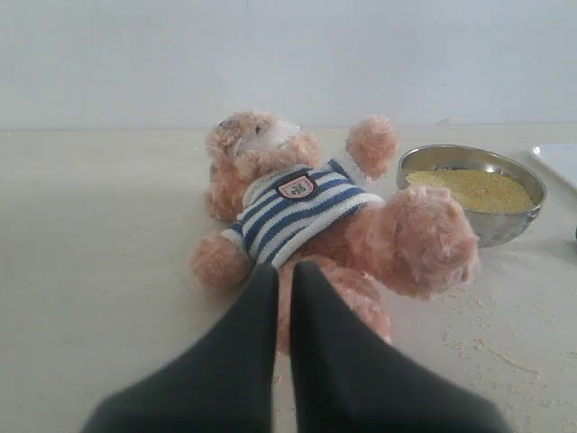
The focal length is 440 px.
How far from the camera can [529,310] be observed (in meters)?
0.38

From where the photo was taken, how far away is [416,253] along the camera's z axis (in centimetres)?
25.2

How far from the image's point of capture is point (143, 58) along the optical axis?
606 millimetres

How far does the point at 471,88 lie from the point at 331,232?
479mm

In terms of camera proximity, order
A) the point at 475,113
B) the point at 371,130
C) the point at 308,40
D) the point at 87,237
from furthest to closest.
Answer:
the point at 475,113 > the point at 308,40 > the point at 87,237 > the point at 371,130

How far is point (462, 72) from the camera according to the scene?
2.218 ft

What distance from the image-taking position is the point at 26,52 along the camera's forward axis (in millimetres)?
586

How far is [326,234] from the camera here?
1.095 ft

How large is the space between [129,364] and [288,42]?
1.519 ft

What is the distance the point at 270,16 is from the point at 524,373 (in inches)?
19.54

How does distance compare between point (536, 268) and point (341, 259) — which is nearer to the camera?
point (341, 259)

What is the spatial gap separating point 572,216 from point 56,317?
0.53m

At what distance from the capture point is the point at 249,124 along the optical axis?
1.363 ft

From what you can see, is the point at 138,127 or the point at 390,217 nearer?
the point at 390,217

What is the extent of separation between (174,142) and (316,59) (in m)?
0.23

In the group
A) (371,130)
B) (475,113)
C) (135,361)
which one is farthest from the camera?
(475,113)

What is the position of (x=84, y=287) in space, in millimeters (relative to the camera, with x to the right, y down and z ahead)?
(-171, 77, 378)

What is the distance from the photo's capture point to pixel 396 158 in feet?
1.99

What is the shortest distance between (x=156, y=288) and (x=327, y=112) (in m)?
0.41

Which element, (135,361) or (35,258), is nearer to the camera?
(135,361)

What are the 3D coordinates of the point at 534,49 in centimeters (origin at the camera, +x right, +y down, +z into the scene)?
(36.8, -21.9, 66.7)

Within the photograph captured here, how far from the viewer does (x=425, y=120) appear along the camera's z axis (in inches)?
28.13

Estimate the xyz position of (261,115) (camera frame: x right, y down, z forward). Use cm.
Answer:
(-2.4, -7.6, 42.1)
